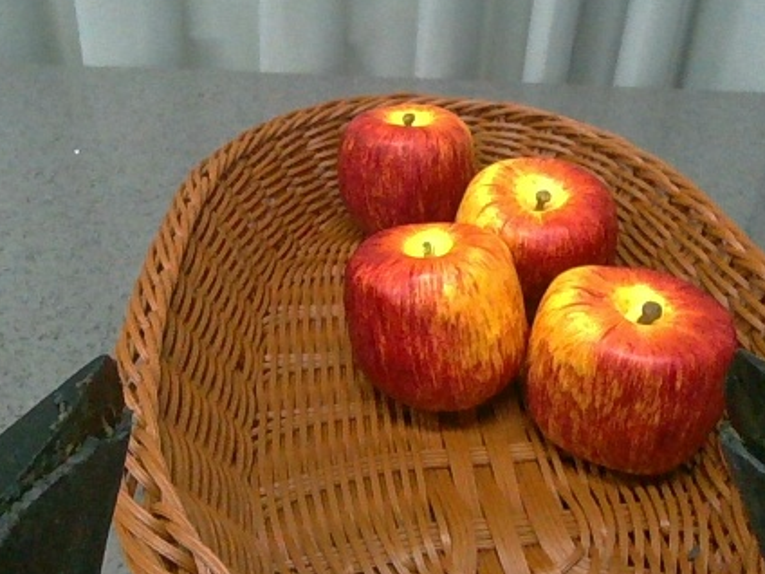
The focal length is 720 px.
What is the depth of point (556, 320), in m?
0.247
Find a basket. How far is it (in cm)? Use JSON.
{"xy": [293, 500], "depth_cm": 24.3}
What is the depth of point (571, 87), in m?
0.646
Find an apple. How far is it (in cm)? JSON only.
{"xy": [437, 318], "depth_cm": 24.9}
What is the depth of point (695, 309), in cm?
23.8
